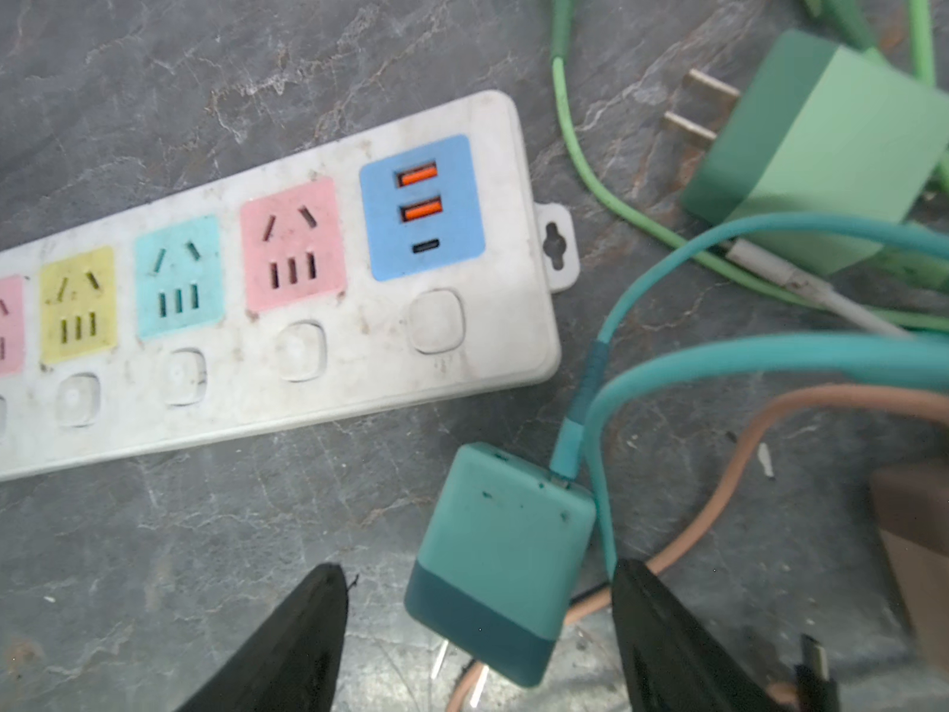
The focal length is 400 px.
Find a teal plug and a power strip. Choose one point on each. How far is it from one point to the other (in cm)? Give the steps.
Teal plug: pixel (500, 557), depth ≈ 10.0 cm
Power strip: pixel (342, 283), depth ≈ 11.7 cm
Offset in the image plane ≈ 8.1 cm
Depth offset = 11.7 - 10.0 = 1.7 cm
Total distance = √(offset in the image plane² + depth offset²) = √(8.1² + 1.7²) = 8.3 cm
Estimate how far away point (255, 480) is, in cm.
15.1
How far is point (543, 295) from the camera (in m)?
0.106
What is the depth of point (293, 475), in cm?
14.8
